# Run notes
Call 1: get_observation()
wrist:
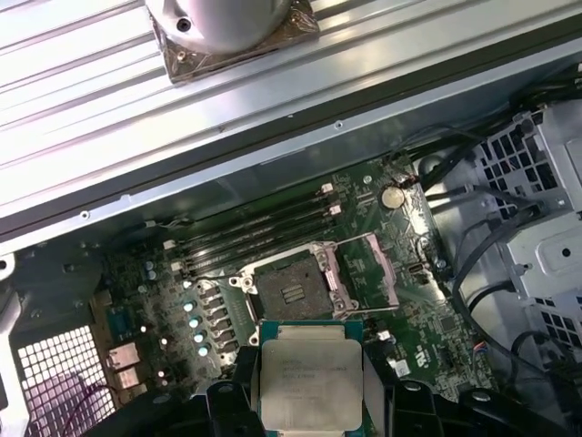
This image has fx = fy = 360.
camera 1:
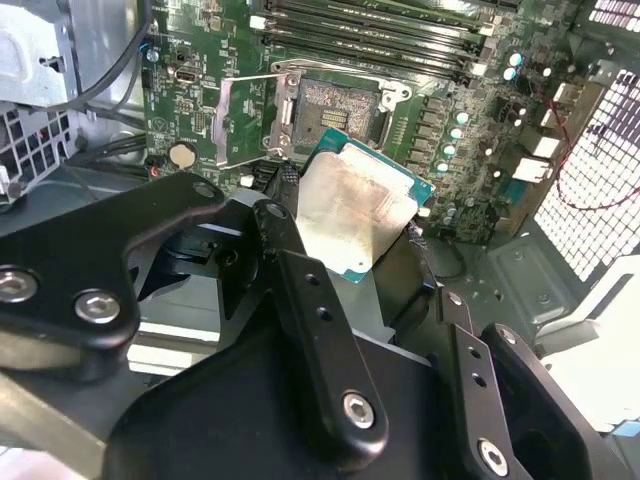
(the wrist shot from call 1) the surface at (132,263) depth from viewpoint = 330 millimetres
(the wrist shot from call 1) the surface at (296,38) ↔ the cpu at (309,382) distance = 327 millimetres
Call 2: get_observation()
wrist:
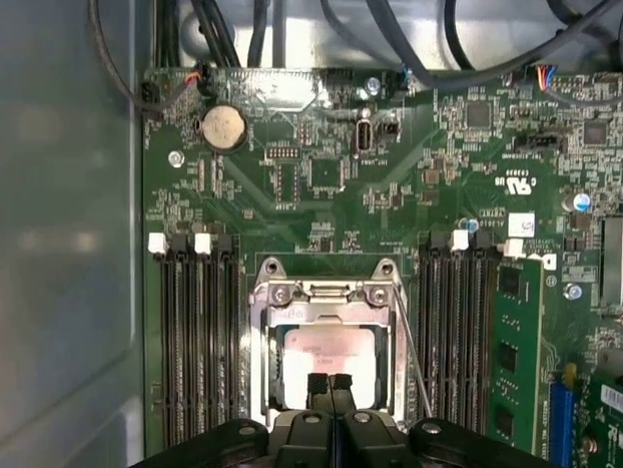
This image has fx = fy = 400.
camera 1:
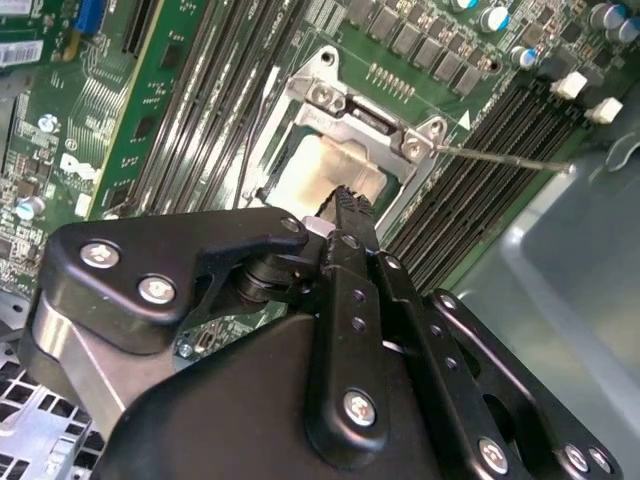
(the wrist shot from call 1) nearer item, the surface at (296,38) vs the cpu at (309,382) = the cpu at (309,382)
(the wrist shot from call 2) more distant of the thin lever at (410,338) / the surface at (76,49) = the thin lever at (410,338)
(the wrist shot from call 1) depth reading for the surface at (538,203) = 273 millimetres
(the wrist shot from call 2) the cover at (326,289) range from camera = 188 millimetres
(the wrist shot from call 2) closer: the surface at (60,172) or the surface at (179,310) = the surface at (60,172)
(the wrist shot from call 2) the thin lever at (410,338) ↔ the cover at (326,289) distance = 48 millimetres
